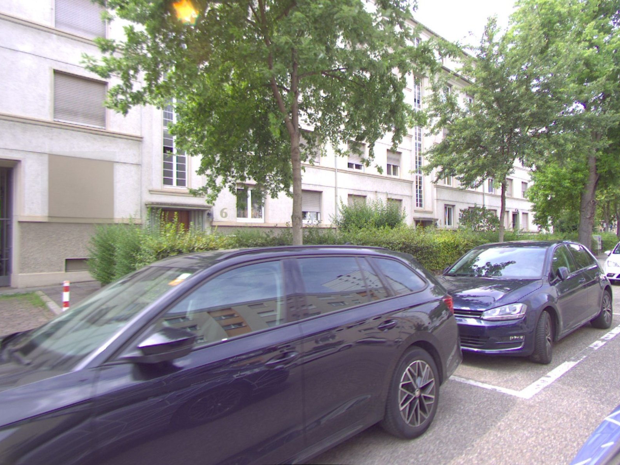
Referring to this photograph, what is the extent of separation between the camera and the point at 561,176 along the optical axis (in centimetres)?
2279

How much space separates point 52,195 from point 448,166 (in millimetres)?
14632

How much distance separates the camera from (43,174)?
40.3 ft

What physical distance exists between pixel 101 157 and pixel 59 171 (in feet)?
4.35

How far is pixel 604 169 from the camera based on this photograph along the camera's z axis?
22.8m

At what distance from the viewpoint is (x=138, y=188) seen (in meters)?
14.2

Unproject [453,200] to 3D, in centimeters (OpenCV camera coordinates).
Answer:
(1088, -234, 2907)

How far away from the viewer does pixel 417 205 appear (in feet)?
86.2

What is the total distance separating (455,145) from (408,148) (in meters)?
8.87

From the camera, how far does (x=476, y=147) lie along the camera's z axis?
14.7m

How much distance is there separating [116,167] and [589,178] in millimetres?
25073

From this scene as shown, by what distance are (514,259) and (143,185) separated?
12.6 meters

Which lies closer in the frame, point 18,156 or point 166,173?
point 18,156

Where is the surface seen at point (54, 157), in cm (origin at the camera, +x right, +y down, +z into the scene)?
(-832, -234, 1248)

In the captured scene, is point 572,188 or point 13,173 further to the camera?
point 572,188

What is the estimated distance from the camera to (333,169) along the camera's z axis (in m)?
20.7

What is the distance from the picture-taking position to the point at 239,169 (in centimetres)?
1068

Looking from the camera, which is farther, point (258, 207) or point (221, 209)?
point (258, 207)

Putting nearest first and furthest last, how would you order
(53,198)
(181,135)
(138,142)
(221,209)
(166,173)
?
1. (181,135)
2. (53,198)
3. (138,142)
4. (166,173)
5. (221,209)

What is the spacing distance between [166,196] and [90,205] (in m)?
2.62

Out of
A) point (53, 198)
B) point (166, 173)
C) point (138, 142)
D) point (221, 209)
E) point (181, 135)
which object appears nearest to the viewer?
point (181, 135)

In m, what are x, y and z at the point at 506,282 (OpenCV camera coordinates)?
(2.48, 0.61, 4.86)

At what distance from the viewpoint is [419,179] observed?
88.5ft
